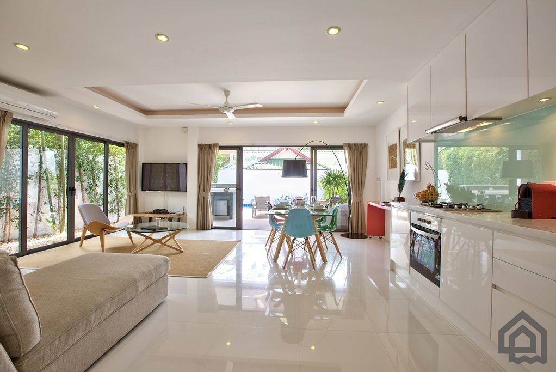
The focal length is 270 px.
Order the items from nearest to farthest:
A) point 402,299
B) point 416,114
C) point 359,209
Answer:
1. point 402,299
2. point 416,114
3. point 359,209

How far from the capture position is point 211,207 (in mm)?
6771

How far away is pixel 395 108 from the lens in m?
4.83

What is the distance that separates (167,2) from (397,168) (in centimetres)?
425

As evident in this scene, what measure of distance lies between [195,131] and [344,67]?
177 inches

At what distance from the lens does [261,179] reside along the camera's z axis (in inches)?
380

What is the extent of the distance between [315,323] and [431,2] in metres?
2.65

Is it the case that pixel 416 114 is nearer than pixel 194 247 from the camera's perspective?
Yes

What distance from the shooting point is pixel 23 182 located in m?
4.27

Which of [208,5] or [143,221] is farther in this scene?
[143,221]

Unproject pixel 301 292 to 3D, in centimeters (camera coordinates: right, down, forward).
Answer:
(25, 113, 286)

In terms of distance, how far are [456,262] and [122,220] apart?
5.57 meters

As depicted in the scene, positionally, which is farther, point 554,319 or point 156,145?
point 156,145

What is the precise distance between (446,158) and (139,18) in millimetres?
3519

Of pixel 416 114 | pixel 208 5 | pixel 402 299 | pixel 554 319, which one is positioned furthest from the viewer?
pixel 416 114

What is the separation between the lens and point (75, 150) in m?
5.23

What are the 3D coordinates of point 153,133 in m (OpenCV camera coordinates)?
(-3.17, -1.33, 6.86)

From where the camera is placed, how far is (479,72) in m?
2.18

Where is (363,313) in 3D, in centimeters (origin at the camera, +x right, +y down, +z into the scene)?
(77, 114, 241)

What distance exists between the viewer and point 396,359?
1785 mm

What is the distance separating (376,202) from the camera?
17.5 feet

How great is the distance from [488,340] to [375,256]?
259 centimetres

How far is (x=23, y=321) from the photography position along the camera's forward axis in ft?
4.07
